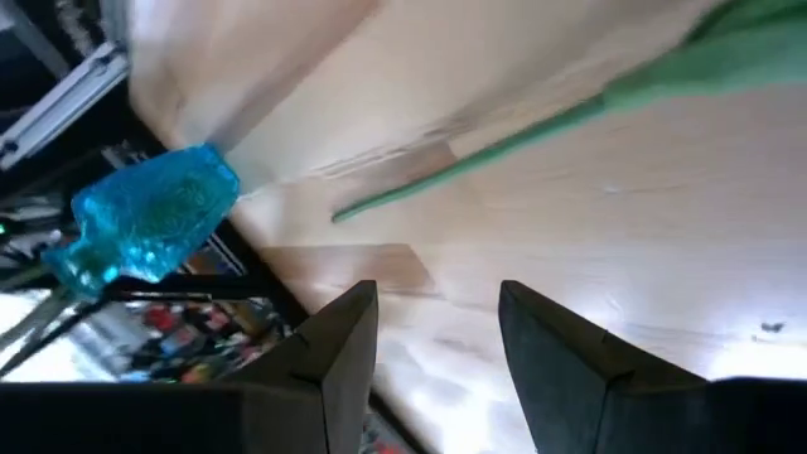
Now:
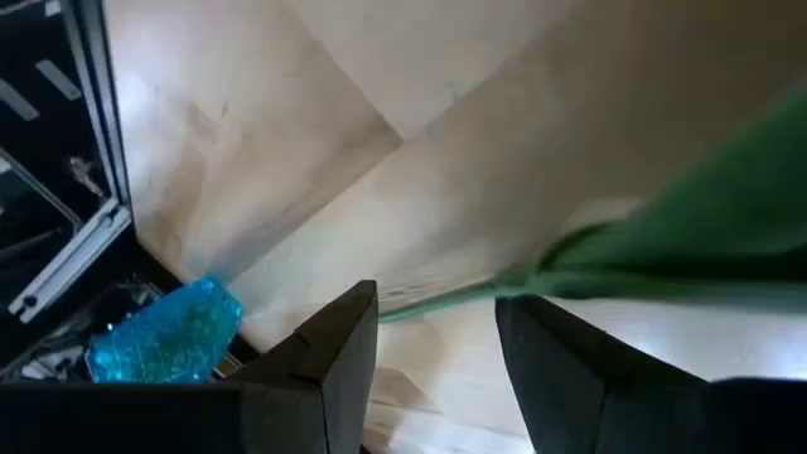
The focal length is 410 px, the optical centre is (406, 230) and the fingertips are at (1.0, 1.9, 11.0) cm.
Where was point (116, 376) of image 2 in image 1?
[105, 225]
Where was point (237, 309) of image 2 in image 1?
[234, 185]
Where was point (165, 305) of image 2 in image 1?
[159, 166]
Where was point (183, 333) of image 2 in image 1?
[176, 196]
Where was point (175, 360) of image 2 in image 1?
[168, 220]
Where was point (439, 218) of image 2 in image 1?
out of view
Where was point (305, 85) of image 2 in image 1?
out of view
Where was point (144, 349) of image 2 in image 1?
[134, 205]
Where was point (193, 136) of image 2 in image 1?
out of view
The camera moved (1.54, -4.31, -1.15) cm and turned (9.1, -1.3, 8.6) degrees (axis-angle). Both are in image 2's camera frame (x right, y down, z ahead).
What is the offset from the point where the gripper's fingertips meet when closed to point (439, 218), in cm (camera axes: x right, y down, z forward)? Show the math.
Match in image 1: out of view, so can't triangulate
Depth by eye ≈ 10.3 cm
Right of the camera = (x - centre x) × depth / focal length = (439 - 406) × 10.3 / 410 = 0.8 cm
Down from the camera = (y - centre y) × depth / focal length = (218 - 230) × 10.3 / 410 = -0.3 cm
From the fingertips = (right, down, depth) - fingertips = (0.8, -0.3, 10.3) - (1.0, 1.9, 11.0) = (-0.2, -2.2, -0.7) cm
Between the fingers? no
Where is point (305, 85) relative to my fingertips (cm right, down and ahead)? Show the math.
Match in image 1: out of view, so can't triangulate
Depth by eye ≈ 9.5 cm
Right of the camera = (x - centre x) × depth / focal length = (305 - 406) × 9.5 / 410 = -2.3 cm
Down from the camera = (y - centre y) × depth / focal length = (85 - 230) × 9.5 / 410 = -3.4 cm
From the fingertips = (right, down, depth) - fingertips = (-2.3, -3.4, 9.5) - (1.0, 1.9, 11.0) = (-3.3, -5.3, -1.5) cm
Between the fingers? no
